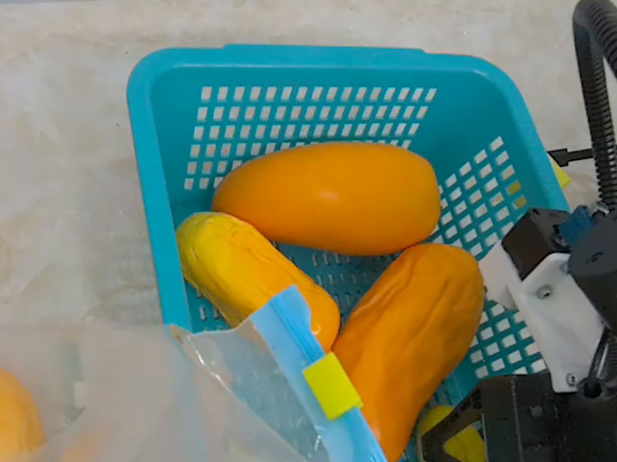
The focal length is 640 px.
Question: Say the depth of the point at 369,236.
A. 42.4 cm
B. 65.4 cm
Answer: A

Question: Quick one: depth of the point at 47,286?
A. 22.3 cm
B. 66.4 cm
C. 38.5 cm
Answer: C

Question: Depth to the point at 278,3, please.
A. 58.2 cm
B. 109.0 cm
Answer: A

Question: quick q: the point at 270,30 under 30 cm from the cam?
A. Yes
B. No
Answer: B

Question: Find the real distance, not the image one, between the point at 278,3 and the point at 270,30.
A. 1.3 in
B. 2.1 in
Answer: A

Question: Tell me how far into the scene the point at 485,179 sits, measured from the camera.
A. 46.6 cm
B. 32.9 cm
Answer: A

